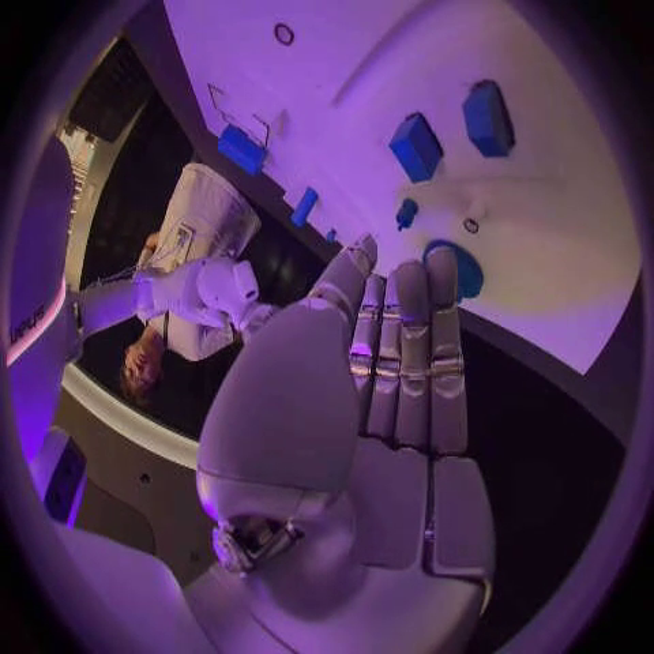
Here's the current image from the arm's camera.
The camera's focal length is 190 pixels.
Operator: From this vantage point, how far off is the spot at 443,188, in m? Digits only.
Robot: 0.085
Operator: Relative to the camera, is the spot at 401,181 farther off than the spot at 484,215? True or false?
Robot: True.
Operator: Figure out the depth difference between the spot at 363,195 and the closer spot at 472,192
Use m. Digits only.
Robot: 0.083
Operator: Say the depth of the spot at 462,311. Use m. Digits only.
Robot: 0.215
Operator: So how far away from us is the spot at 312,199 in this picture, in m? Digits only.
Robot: 0.189
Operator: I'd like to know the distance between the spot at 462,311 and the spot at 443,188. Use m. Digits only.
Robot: 0.182
